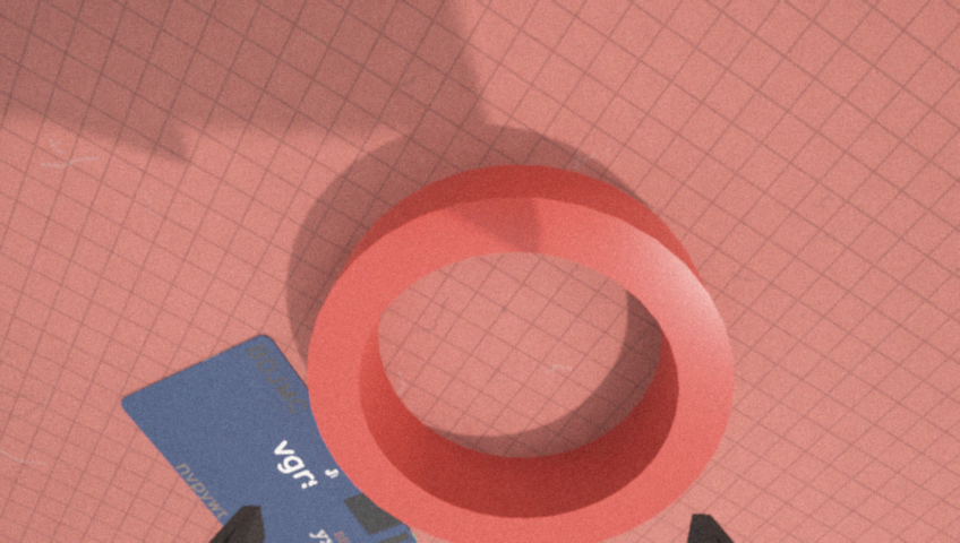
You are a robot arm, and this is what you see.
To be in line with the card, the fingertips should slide 2.6 in left.
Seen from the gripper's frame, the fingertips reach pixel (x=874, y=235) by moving 3.7 in right, 0.6 in up and 3.1 in forward.
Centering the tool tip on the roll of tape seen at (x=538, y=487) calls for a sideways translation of 0.6 in right.
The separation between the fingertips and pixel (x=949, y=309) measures 5.5 in.
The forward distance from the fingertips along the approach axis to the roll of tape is 2.7 in.
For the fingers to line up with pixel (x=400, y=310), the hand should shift 0.8 in left.
